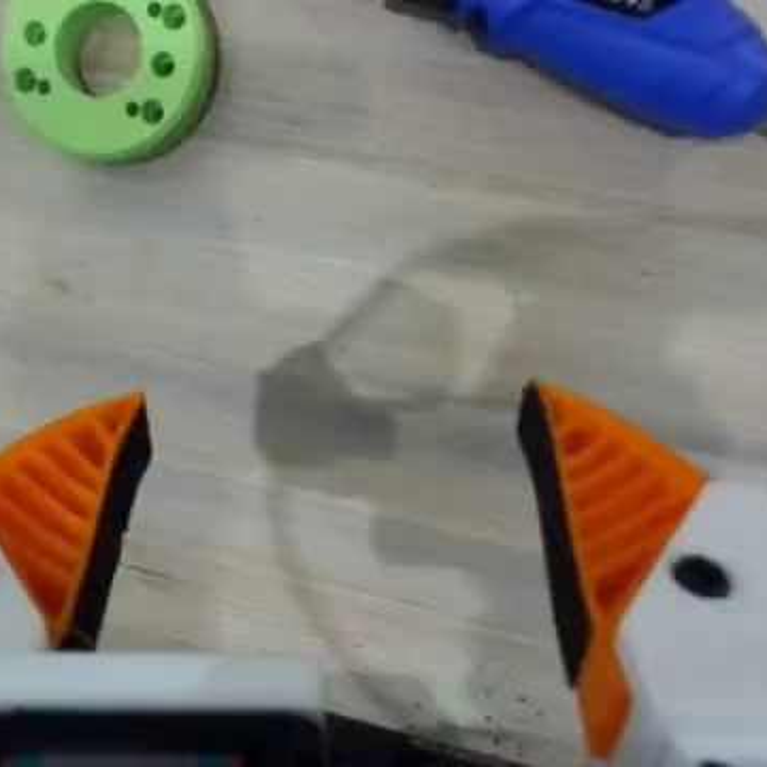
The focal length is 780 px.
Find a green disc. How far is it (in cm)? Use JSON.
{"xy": [122, 126], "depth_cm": 32.3}
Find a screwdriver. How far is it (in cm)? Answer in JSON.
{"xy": [672, 60], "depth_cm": 27.0}
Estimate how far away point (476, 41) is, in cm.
30.2
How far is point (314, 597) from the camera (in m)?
0.355
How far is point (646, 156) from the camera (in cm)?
31.0
